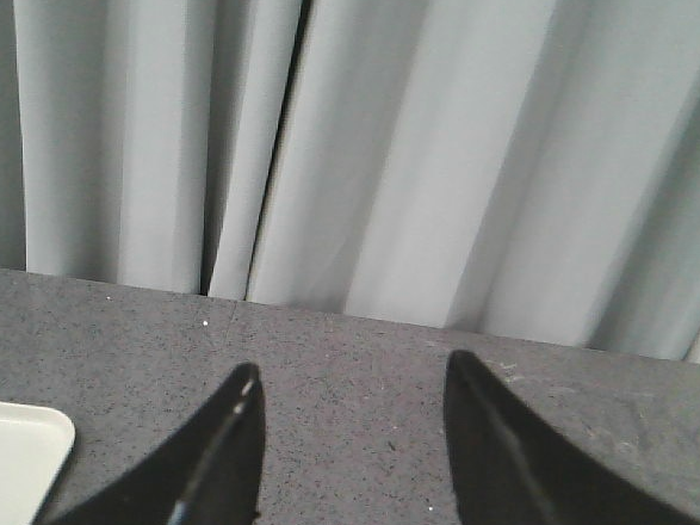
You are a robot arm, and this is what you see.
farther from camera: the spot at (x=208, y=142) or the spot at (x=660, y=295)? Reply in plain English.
Looks like the spot at (x=660, y=295).
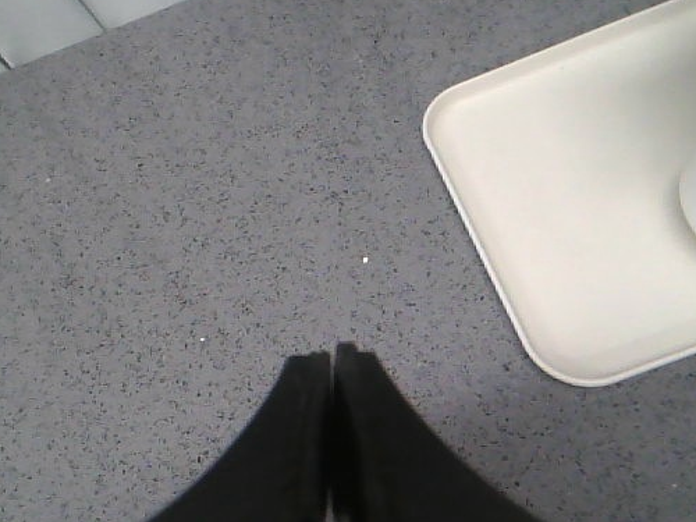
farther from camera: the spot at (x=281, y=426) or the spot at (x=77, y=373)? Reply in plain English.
Looks like the spot at (x=77, y=373).
